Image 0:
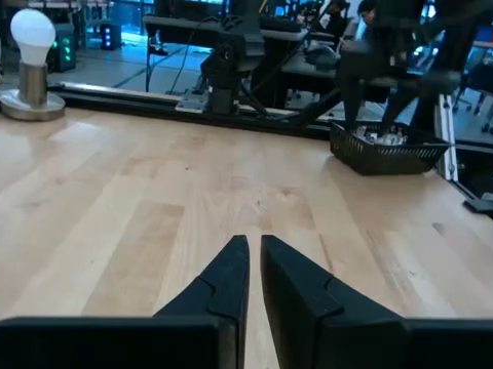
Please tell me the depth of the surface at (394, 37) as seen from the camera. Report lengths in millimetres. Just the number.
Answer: 429
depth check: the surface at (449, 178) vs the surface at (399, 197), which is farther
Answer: surface at (449, 178)
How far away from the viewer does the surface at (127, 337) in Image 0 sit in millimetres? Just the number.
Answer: 34
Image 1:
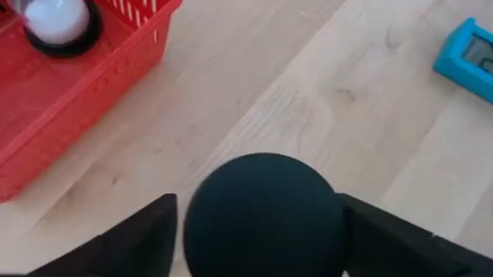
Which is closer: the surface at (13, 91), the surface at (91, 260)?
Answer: surface at (91, 260)
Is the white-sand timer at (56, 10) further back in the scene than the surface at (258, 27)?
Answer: Nope.
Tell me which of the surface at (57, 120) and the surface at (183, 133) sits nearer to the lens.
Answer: surface at (57, 120)
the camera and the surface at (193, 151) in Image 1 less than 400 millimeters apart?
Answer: Yep.
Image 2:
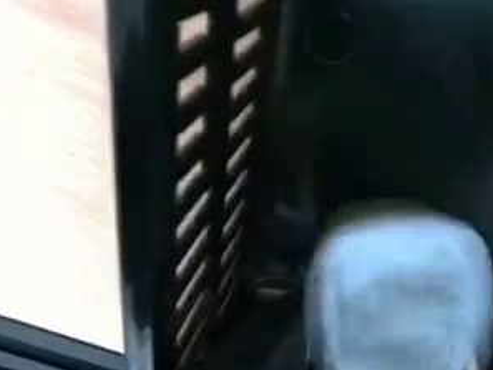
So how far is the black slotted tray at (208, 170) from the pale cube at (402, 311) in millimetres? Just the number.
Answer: 42
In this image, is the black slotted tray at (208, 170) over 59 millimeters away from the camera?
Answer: Yep.
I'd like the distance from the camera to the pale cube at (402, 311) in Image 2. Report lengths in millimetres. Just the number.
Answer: 92
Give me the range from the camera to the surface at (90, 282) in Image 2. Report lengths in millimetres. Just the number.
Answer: 143
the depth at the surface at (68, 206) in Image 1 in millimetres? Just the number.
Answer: 172
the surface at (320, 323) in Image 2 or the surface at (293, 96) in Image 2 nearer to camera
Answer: surface at (320, 323) in Image 2
